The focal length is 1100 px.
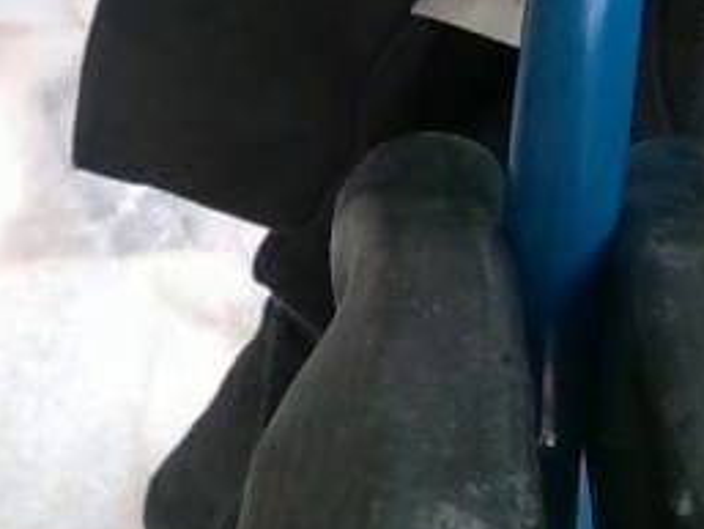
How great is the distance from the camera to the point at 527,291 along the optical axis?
3.21 inches

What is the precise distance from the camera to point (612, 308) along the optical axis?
7.6cm

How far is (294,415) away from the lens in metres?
0.07

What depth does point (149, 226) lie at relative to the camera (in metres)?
0.95

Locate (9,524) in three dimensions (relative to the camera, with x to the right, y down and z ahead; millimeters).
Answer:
(-237, 181, 819)

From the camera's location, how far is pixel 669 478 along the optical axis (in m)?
0.06

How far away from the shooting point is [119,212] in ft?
3.12

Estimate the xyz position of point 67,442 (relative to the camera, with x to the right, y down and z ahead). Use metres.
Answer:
(-0.208, 0.130, 0.854)

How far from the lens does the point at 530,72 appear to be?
0.257 feet

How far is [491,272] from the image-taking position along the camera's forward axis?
0.08 metres

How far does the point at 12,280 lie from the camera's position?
90.6 cm

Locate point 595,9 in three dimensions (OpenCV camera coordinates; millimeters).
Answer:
(17, -18, 75)
